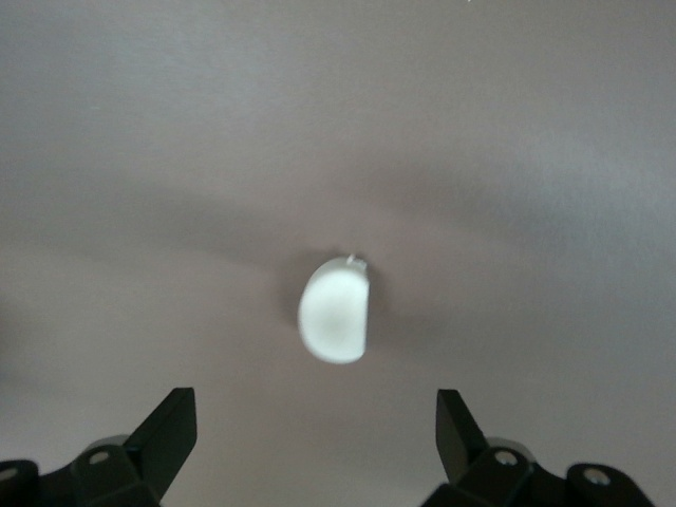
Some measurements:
Query: I wonder if the point at column 34, row 376 is further away from the camera than the point at column 513, row 19.
A: No
B: Yes
Result: B: Yes
Query: From where this photo was taken, how far away is the bun at column 336, row 314?
A: 14 centimeters
B: 8 centimeters
C: 25 centimeters
Result: C: 25 centimeters
Query: How far away does the point at column 110, row 370 sit from the point where this was shot?
A: 30 centimeters
B: 65 centimeters
Result: A: 30 centimeters
Query: Check: the point at column 245, row 208 nearer than 20 centimeters to camera?
A: Yes
B: No
Result: B: No
Query: Quick one: depth of the point at column 597, row 42?
A: 39 centimeters
B: 23 centimeters
Result: B: 23 centimeters
Query: From where this photo was taken, how far away is the point at column 278, row 258?
A: 46 centimeters
B: 27 centimeters
Result: B: 27 centimeters
Query: what is distance between the point at column 245, row 208 and the bun at column 336, row 314
A: 9 centimeters
B: 5 centimeters
Result: A: 9 centimeters
Query: Can you tell if the point at column 489, row 198 is more than 10 centimeters away from the camera?
A: Yes
B: No
Result: A: Yes
